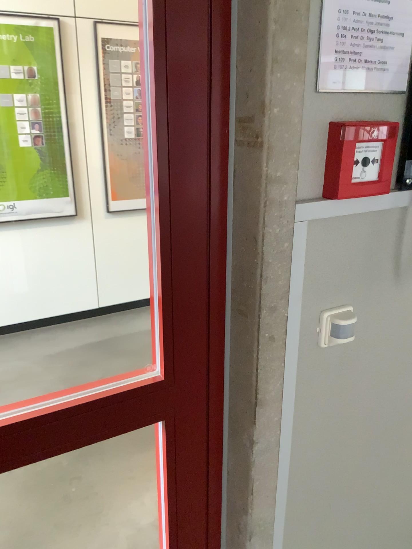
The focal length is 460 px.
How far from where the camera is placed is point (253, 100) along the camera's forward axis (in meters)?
0.73

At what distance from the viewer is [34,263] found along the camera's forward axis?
127 inches

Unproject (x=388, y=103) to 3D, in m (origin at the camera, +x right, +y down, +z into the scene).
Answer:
(0.35, -0.32, 0.87)

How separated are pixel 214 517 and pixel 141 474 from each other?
126cm

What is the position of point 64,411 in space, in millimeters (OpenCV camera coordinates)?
(-247, 252, 806)

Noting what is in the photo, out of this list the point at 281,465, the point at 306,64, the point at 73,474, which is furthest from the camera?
the point at 73,474

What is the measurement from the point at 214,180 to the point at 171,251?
0.47 ft

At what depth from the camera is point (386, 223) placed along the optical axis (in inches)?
38.1

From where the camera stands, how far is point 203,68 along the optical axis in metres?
0.73

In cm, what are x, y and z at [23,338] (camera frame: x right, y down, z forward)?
(-129, 50, 325)

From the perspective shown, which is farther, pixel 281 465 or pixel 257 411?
pixel 281 465

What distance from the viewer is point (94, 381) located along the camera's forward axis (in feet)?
2.87

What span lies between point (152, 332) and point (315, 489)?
65cm

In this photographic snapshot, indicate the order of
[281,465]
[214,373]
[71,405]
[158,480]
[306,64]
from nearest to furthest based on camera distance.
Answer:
[306,64] → [71,405] → [214,373] → [158,480] → [281,465]

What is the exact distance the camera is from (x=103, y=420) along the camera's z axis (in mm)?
848

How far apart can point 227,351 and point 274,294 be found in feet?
0.49

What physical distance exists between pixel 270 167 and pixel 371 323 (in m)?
0.48

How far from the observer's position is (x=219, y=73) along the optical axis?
75 centimetres

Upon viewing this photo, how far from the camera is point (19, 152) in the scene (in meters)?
3.04

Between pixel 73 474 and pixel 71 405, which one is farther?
pixel 73 474

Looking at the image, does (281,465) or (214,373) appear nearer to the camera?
(214,373)

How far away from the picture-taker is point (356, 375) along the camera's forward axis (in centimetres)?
109

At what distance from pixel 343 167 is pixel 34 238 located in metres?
2.77
